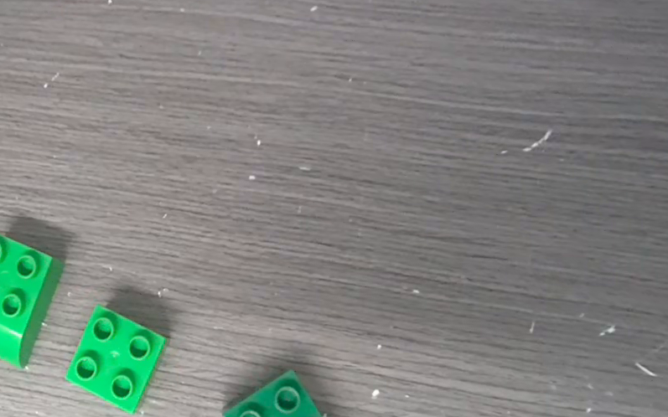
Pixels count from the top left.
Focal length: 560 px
Measured from the camera, the spot at pixel (271,41) is 263 millimetres away.
Straight-line distance, the spot at pixel (591,353) to the spot at pixel (330,10): 163 millimetres.
The distance of the spot at pixel (271,41) from the spot at pixel (501,141) is about 100 millimetres.
The distance from the camera to the spot at pixel (591,353) is 254 millimetres.
Seen from the camera, the spot at pixel (501,141) lies at a depth of 267 millimetres.
Taking depth into account, the spot at pixel (564,33) and the spot at pixel (215,140) are 140 millimetres apart.
From where the picture was taken, the spot at pixel (585,211) is about 266 millimetres away.
The spot at pixel (215,140) sits 249 millimetres from the camera.
